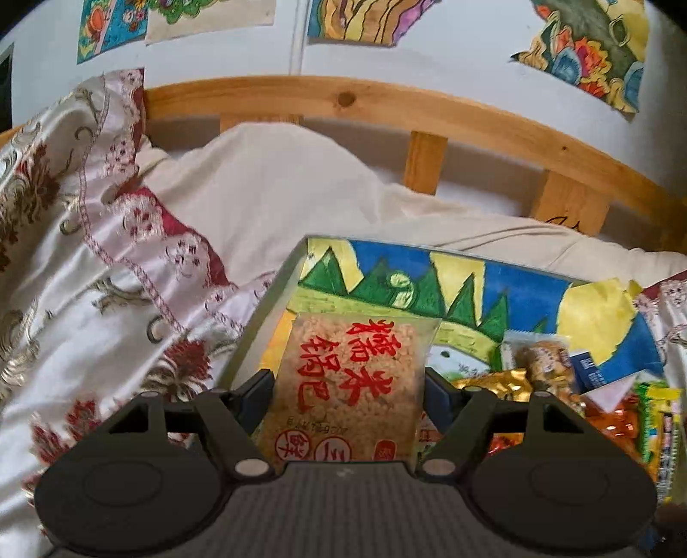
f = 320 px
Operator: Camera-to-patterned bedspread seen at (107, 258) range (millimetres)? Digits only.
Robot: 223
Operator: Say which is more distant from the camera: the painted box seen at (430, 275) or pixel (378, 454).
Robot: painted box seen at (430, 275)
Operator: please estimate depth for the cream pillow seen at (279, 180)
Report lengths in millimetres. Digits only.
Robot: 323
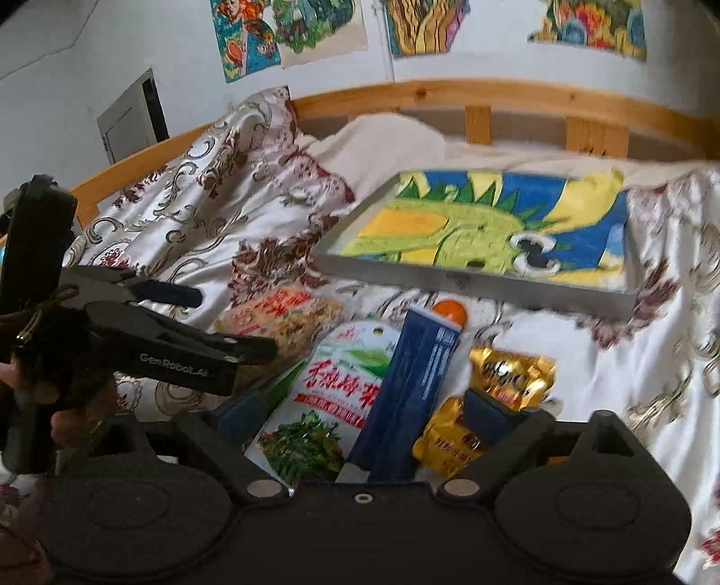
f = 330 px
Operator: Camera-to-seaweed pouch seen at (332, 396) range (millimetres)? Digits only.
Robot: 217
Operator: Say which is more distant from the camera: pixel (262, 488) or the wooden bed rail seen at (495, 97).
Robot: wooden bed rail seen at (495, 97)
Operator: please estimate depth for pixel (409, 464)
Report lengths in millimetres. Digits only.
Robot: 190
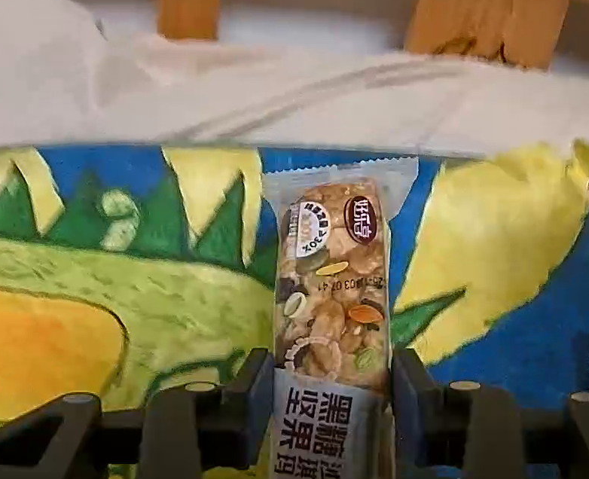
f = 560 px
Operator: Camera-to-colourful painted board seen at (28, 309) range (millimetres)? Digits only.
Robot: 258
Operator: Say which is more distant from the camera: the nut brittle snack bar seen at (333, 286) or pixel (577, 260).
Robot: pixel (577, 260)
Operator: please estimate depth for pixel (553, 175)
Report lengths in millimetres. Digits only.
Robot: 280
